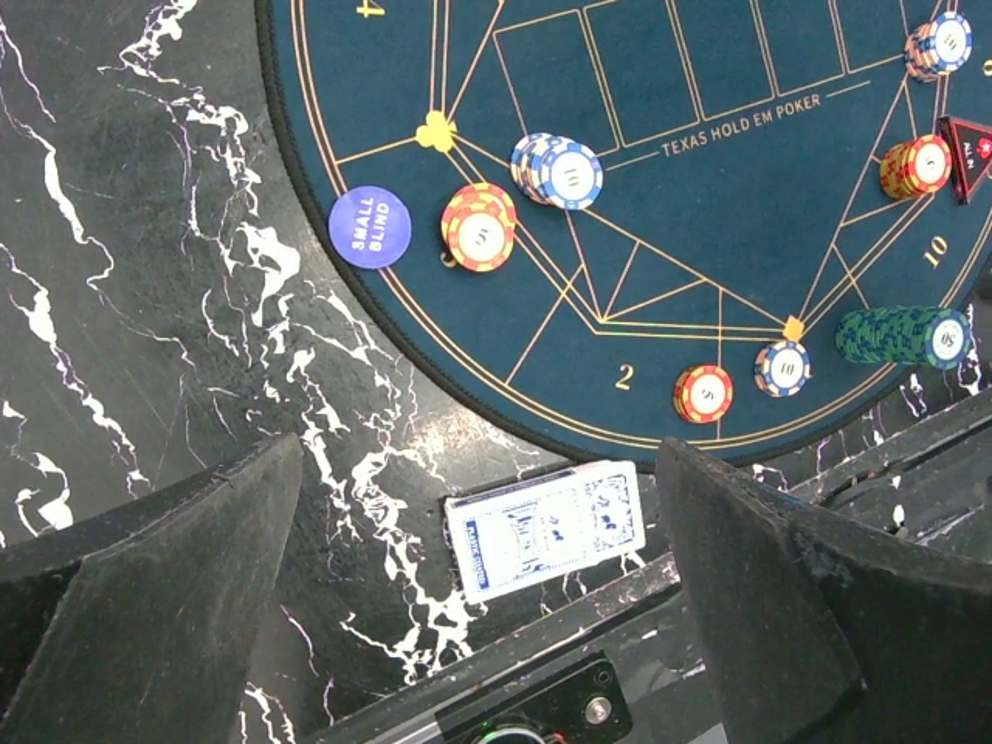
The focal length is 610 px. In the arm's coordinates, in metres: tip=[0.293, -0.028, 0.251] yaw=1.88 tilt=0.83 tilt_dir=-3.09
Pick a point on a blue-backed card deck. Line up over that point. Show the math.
Blue-backed card deck: at (524, 533)
Spot straight below the gripper: (377, 374)
Gap right in the picture ~ 0.091 m
Gap up in the picture ~ -0.102 m
Picture right, in the arm's axes = (cos(yaw), sin(yaw)) = (cos(1.88), sin(1.88)) = (-0.304, 0.953)
Picture up, in the arm's axes = (-sin(yaw), cos(yaw)) = (-0.953, -0.304)
Move = gap right * picture right + gap up * picture up = 0.091 * (-0.304, 0.953) + (-0.102) * (-0.953, -0.304) = (0.070, 0.118) m
New position = tip + move = (0.293, -0.028) + (0.070, 0.118) = (0.363, 0.090) m
Distance to move = sqrt(0.070**2 + 0.118**2) = 0.137 m
Already lined up (within 0.02 m)? 0.137 >= 0.02, so no
